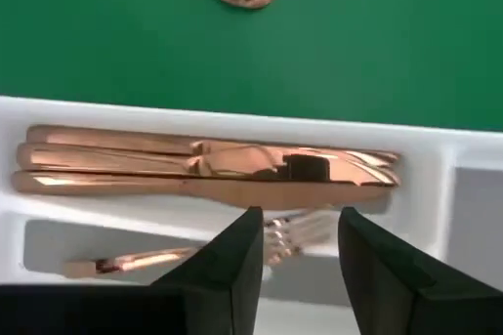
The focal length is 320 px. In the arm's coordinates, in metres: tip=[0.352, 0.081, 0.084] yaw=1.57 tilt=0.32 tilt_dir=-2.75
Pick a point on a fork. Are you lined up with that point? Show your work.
Fork: at (292, 228)
Where the gripper would land: (303, 186)
Error right in the picture ≈ -0.005 m
Error up in the picture ≈ -0.025 m
Picture right, in the arm's axes = (cos(yaw), sin(yaw)) = (cos(1.57), sin(1.57)) = (0.001, 1.000)
Picture up, in the arm's axes = (-sin(yaw), cos(yaw)) = (-1.000, 0.001)
Move = error right × picture right + error up × picture up = -0.005 × (0.001, 1.000) + (-0.025) × (-1.000, 0.001) = (0.025, -0.005) m
Target = tip + move = (0.352, 0.081) + (0.025, -0.005) = (0.377, 0.076) m
Length of the move = √(0.025² + (-0.005)²) = 0.025 m
Lined up (within 0.02 m)? 0.025 ≥ 0.02, so no
